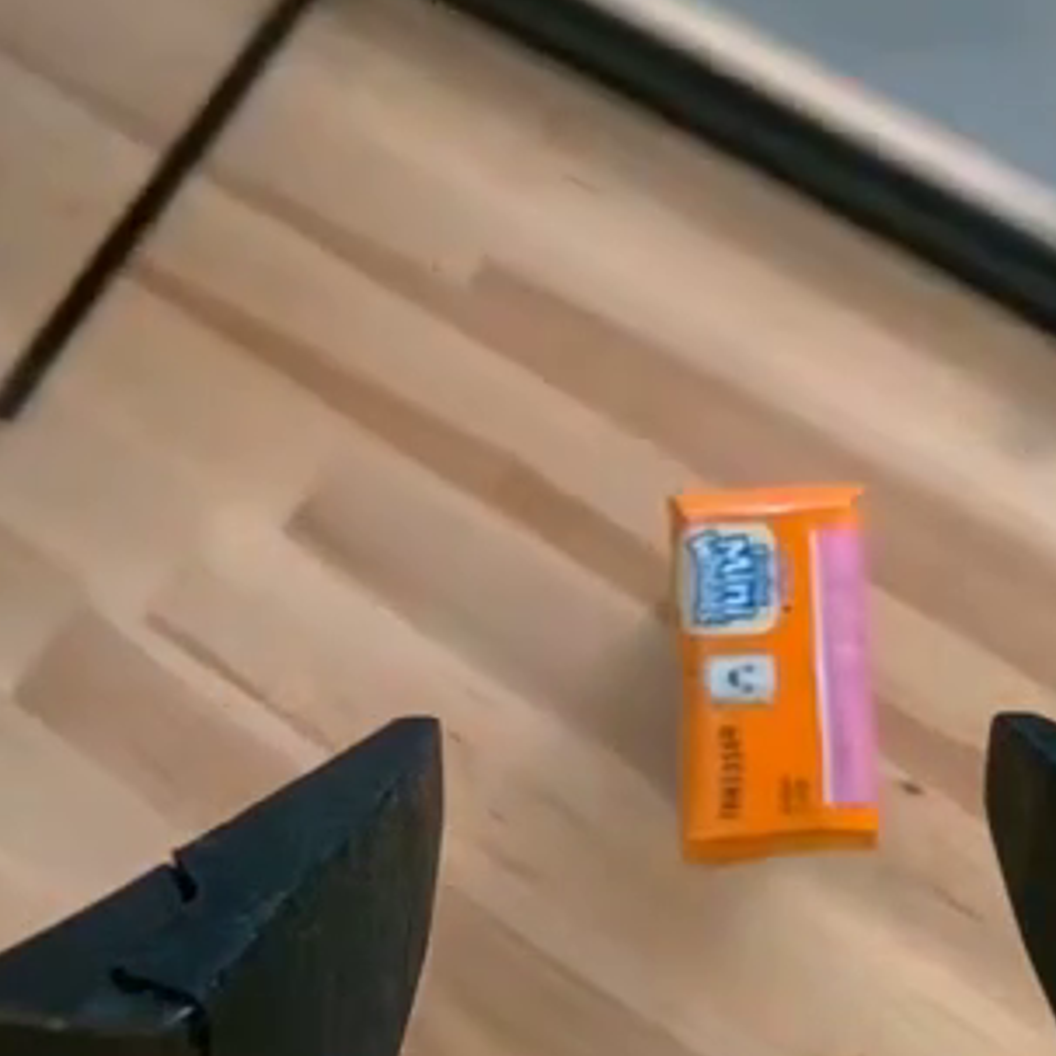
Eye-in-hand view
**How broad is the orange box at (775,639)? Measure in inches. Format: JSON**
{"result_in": 1.4}

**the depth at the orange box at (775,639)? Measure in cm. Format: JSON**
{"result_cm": 22.6}

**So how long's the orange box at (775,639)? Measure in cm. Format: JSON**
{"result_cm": 7.2}

